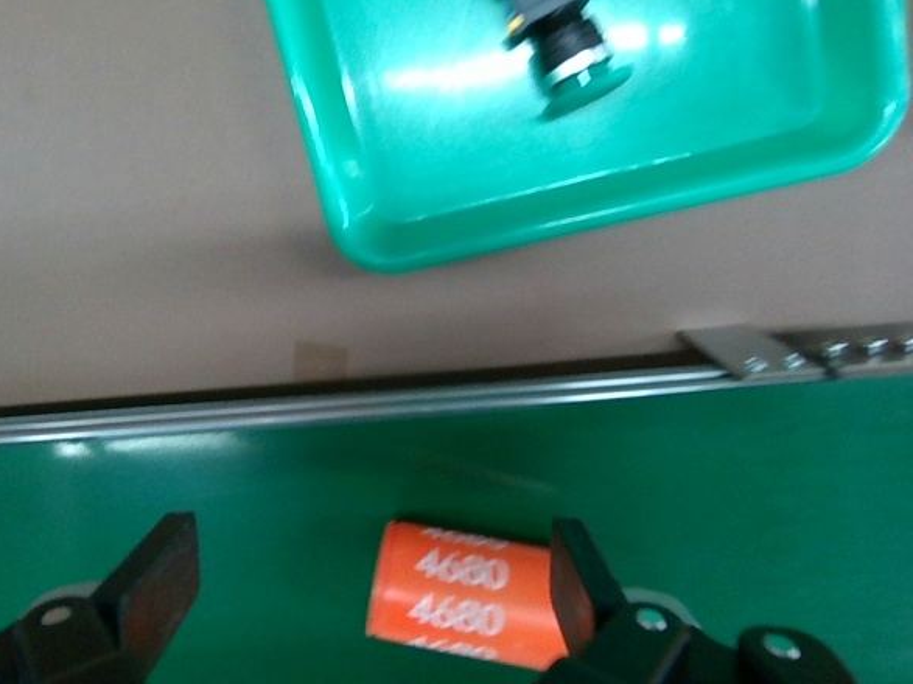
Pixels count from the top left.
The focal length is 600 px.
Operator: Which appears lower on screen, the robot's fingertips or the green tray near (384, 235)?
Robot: the robot's fingertips
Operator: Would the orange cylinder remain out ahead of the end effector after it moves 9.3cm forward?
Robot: no
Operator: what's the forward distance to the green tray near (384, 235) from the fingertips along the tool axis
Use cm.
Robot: 14.1
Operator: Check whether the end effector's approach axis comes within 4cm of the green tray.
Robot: no
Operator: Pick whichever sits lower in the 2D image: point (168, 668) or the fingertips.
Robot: point (168, 668)
